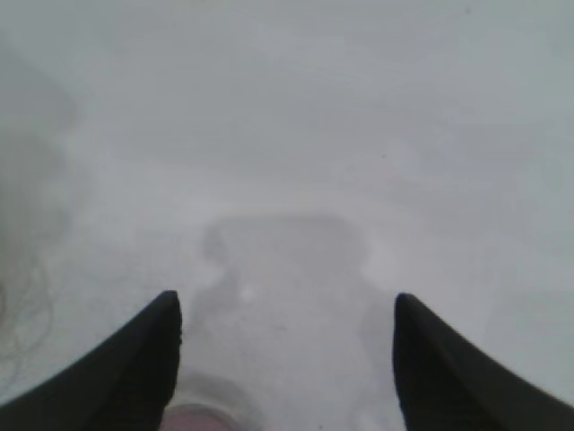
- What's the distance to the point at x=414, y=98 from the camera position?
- about 257mm
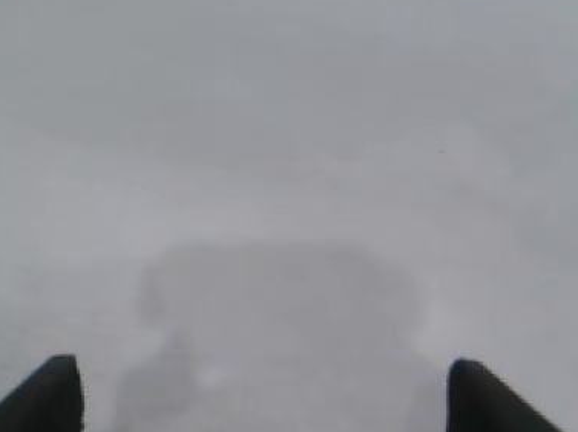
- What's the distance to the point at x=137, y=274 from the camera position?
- about 242mm
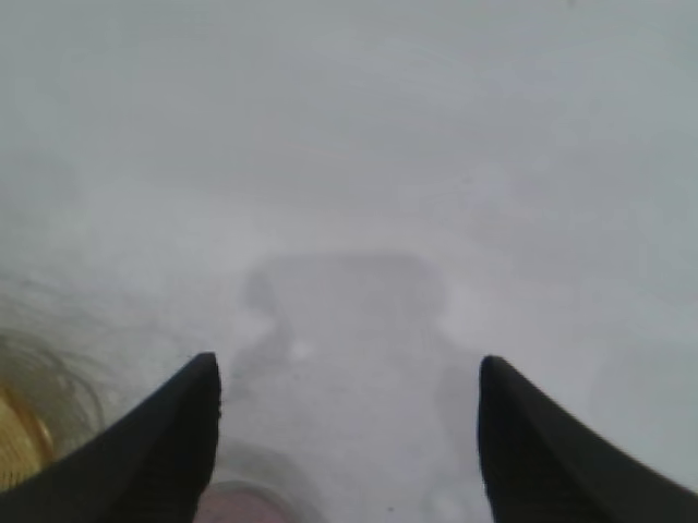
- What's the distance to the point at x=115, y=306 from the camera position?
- about 236mm
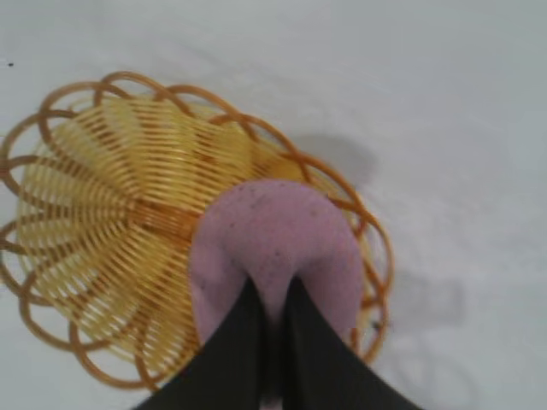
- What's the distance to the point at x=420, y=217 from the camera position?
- about 204mm
